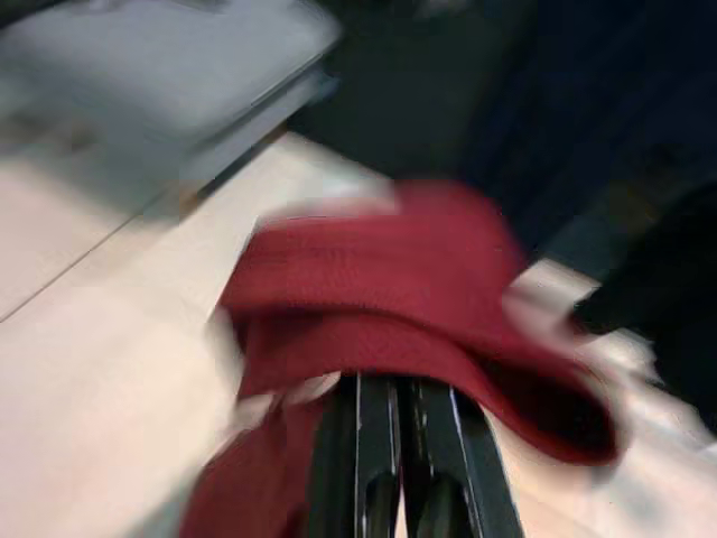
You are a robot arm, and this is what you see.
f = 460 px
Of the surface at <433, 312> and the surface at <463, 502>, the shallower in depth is the surface at <463, 502>.
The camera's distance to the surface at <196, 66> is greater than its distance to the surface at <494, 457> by 79 centimeters.
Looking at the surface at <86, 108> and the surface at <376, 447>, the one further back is the surface at <86, 108>.
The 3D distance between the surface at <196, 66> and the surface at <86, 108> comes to 23 centimeters.
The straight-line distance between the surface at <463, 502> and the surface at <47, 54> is 105 centimeters.
